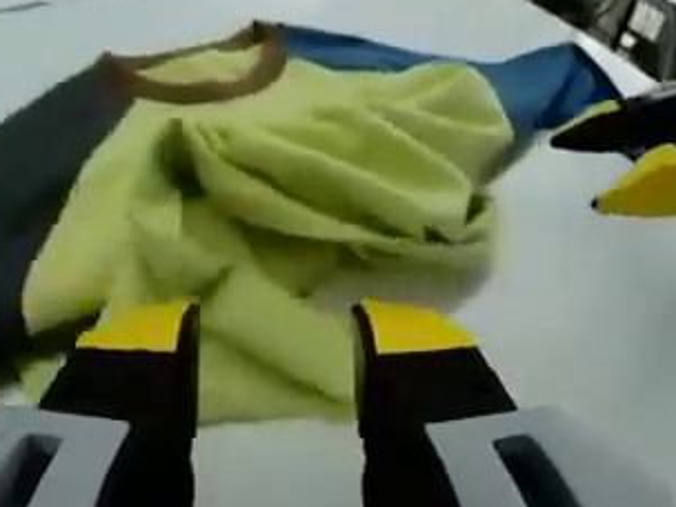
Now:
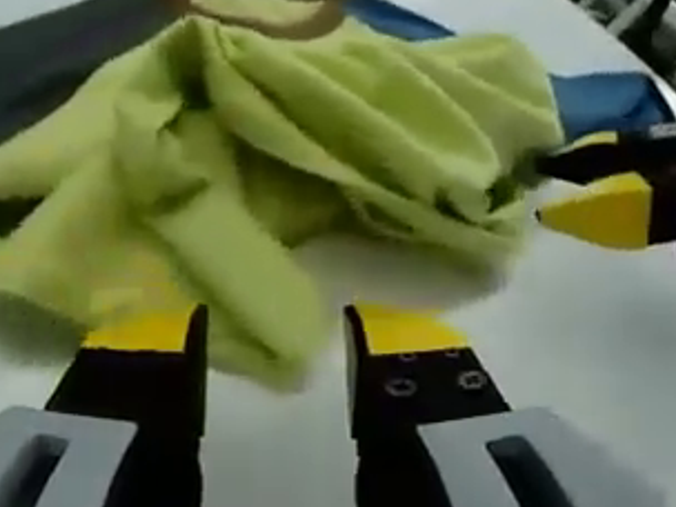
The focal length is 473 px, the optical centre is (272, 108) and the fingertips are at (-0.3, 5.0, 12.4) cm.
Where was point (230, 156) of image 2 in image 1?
[239, 238]
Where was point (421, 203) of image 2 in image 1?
[414, 239]
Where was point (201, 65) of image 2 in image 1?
[192, 162]
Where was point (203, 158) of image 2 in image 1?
[219, 247]
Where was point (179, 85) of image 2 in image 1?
[173, 181]
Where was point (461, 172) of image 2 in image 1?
[443, 207]
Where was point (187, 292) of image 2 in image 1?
[249, 371]
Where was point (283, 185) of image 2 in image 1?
[290, 248]
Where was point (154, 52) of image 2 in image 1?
[145, 157]
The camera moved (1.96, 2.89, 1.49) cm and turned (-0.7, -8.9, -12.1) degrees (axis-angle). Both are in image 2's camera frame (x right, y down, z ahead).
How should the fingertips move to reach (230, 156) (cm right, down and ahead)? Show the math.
Match in image 1: (239, 238)
Lens distortion: small
Corrected for the turn = (239, 238) rotated by (0.7, 8.9, 12.1) degrees = (286, 229)
Parallax in y = 229 - 156 = 73 px
Pixels from centre = 229 - 108 = 121 px
Depth = (focal length * move down - pixels from centre * move ahead) / parallax = (473 * 2.89 - 121 * 1.49) / 73 = (1366.97 - 180.29) / 73 = 1186.68 / 73 = 16.3 cm
Right of the camera = (x - centre x) * depth / focal length = (230 - 272) * 16.3 / 473 = -1.4 cm
Down from the camera = (y - centre y) * depth / focal length = (156 - 108) * 16.3 / 473 = 1.7 cm
Offset = (right, down, depth) - fingertips = (-1.4, 1.7, 16.3) - (-0.3, 5.0, 12.4) = (-1.1, -3.3, 3.9) cm
If I closed now, would that point be between the fingertips? no
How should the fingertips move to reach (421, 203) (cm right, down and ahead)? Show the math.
Match in image 1: (414, 239)
Lens distortion: too large to triangulate
Depth by eye: about 15.4 cm
Right of the camera: about 5.1 cm
Down from the camera: about 3.3 cm
Offset = (right, down, depth) - fingertips = (5.1, 3.3, 15.4) - (-0.3, 5.0, 12.4) = (5.4, -1.7, 3.0) cm
If I closed now, would that point be between the fingertips? no
